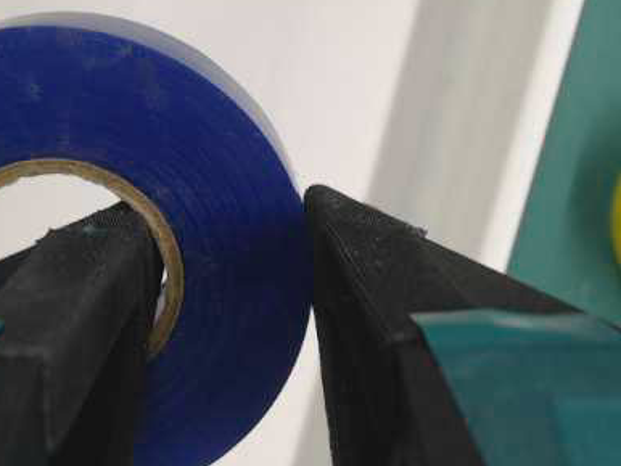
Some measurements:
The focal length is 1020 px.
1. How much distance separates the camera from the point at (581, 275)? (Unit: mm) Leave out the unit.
120
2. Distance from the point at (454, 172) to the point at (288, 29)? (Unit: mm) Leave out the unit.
72
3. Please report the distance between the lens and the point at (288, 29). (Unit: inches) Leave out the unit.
13.3
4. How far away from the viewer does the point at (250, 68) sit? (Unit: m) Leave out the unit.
0.339
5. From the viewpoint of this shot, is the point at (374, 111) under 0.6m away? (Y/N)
Y
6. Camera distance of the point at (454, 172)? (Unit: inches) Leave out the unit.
13.1
